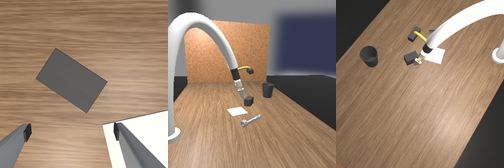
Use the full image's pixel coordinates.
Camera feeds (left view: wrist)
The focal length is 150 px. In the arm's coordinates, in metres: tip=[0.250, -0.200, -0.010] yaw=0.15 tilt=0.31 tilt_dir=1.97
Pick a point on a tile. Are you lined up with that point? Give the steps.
Tile: at (150, 135)
Spot straight below the gripper: (79, 115)
Offset right in the image ≈ 0.094 m
Offset up in the image ≈ -0.024 m
Image right, in the arm's axes = (cos(yaw), sin(yaw)) = (cos(0.15), sin(0.15)) = (0.989, 0.149)
Image up, in the arm's axes = (-sin(yaw), cos(yaw)) = (-0.149, 0.989)
Move = offset right × image right + offset up × image up = 0.094 × (0.989, 0.149) + (-0.024) × (-0.149, 0.989) = (0.097, -0.010) m
Target = tip + move = (0.250, -0.200) + (0.097, -0.010) = (0.347, -0.210) m
Length of the move = √(0.097² + (-0.010)²) = 0.098 m
Lined up (within 0.02 m)? 0.098 ≥ 0.02, so no
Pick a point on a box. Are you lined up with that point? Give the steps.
Box: at (71, 80)
Spot straight below the gripper: (79, 115)
Offset right in the image ≈ -0.004 m
Offset up in the image ≈ 0.046 m
Image right, in the arm's axes = (cos(yaw), sin(yaw)) = (cos(0.15), sin(0.15)) = (0.989, 0.149)
Image up, in the arm's axes = (-sin(yaw), cos(yaw)) = (-0.149, 0.989)
Move = offset right × image right + offset up × image up = -0.004 × (0.989, 0.149) + 0.046 × (-0.149, 0.989) = (-0.011, 0.045) m
Target = tip + move = (0.250, -0.200) + (-0.011, 0.045) = (0.239, -0.155) m
Length of the move = √((-0.011)² + 0.045²) = 0.046 m
Lined up (within 0.02 m)? 0.046 ≥ 0.02, so no
